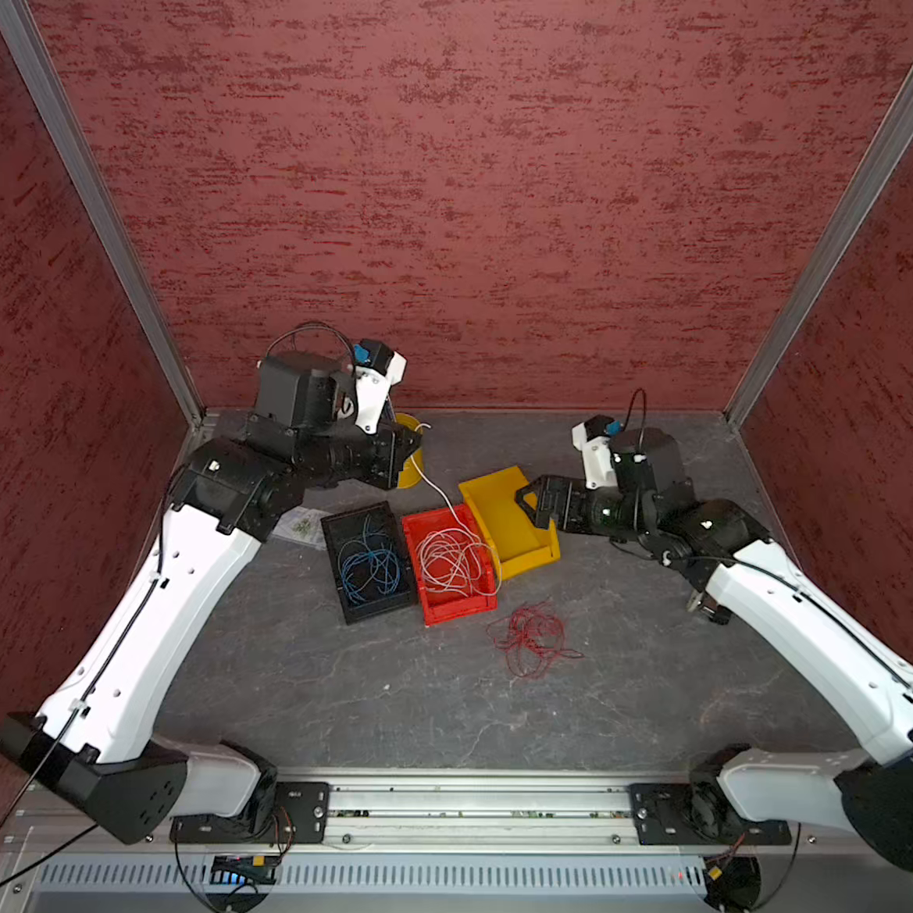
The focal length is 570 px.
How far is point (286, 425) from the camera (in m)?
0.48
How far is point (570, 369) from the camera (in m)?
1.19
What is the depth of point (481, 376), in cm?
119.7
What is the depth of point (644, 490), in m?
0.59
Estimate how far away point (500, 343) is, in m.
1.13
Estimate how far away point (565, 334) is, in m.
1.12
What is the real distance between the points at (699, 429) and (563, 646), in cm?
60.4
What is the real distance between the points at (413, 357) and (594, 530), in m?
0.62
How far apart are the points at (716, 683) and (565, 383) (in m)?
0.64
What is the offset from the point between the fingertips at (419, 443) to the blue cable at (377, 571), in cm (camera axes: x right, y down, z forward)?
-8.0, 20.5, 27.5
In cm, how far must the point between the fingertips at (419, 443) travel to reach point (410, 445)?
1.4
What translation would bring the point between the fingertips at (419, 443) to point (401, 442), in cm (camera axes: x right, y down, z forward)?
-1.4, 0.3, -10.1
